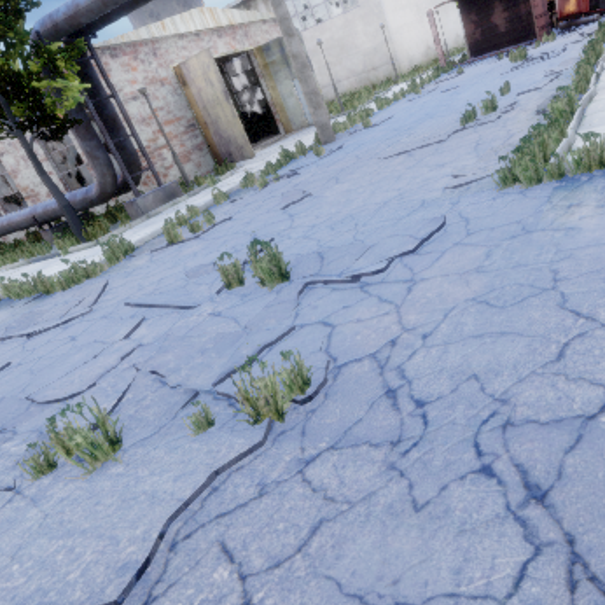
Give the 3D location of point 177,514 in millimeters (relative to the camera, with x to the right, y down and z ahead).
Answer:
(-647, 1145, 3057)

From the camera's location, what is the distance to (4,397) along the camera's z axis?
20.0 ft

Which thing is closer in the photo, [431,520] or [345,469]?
[431,520]

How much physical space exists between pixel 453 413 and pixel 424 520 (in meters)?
0.75

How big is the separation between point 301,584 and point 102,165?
54.6ft

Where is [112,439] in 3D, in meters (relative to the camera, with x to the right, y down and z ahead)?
(-1.30, 0.98, 4.14)

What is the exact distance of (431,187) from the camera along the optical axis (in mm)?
7781

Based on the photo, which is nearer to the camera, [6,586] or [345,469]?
[345,469]

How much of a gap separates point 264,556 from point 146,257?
30.3 feet

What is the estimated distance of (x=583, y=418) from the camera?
8.10ft

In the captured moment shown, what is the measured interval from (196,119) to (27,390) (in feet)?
61.9

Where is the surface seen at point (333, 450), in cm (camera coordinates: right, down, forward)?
(18, 83, 309)

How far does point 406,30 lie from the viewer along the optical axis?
126 ft

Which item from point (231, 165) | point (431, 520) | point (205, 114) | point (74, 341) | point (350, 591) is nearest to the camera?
point (350, 591)

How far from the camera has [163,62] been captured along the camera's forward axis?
22358 millimetres

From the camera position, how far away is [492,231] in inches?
207

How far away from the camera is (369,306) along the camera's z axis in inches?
187

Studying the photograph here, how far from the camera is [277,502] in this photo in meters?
2.88

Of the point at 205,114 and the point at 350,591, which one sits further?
the point at 205,114

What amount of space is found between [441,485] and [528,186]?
4.60 m

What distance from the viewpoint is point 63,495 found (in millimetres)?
3875

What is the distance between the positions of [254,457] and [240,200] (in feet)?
35.6

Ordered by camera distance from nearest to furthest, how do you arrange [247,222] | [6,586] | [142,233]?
[6,586]
[247,222]
[142,233]
